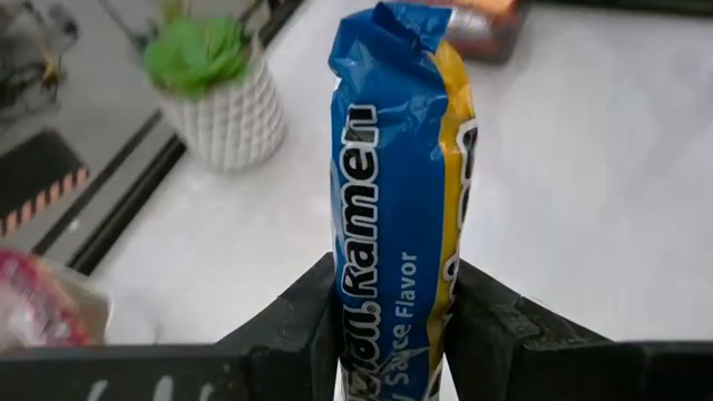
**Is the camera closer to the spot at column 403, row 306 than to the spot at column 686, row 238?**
Yes.

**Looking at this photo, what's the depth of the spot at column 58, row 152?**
179.3 centimetres.

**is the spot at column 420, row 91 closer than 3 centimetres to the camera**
No.

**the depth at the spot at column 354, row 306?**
7.5 centimetres.

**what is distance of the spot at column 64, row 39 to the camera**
228.5 centimetres.

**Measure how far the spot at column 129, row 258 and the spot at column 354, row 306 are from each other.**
42.8 centimetres.

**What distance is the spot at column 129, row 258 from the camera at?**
41.0 centimetres.

